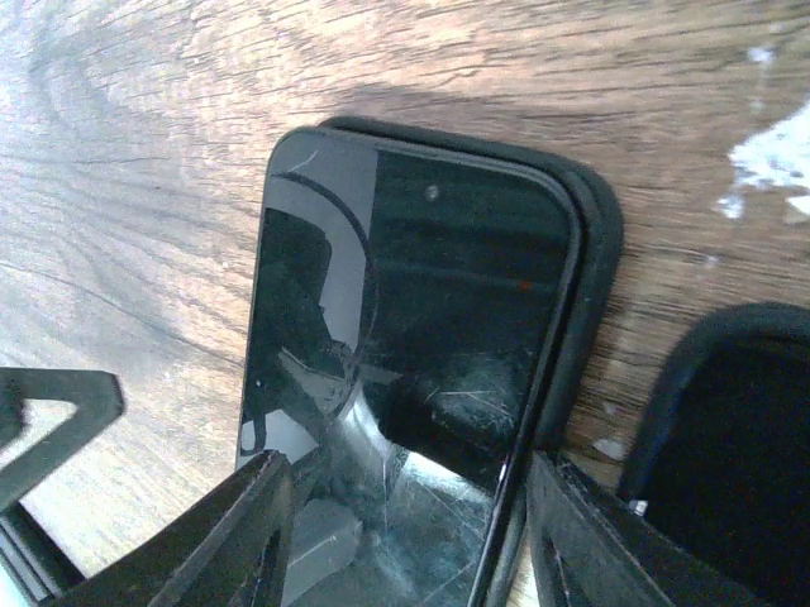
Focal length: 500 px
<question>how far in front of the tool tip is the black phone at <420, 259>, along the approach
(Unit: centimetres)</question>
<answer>about 2.3 centimetres</answer>
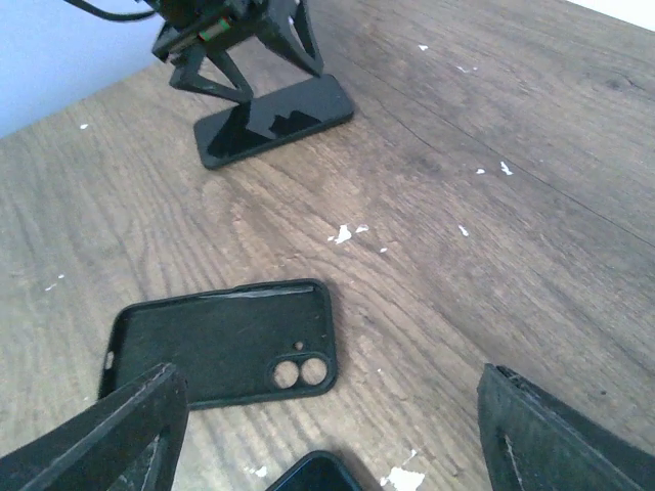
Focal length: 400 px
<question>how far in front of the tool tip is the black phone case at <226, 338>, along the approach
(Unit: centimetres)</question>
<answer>about 14.0 centimetres</answer>
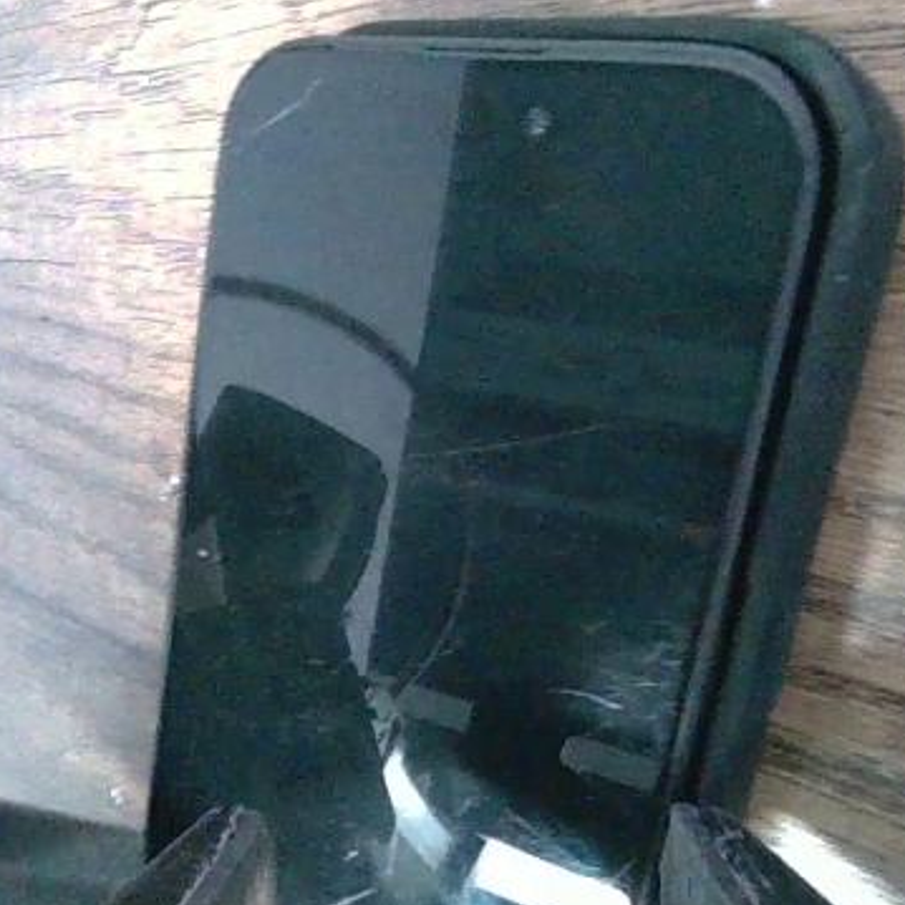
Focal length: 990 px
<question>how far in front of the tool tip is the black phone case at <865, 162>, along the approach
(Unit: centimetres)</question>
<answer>about 1.6 centimetres</answer>
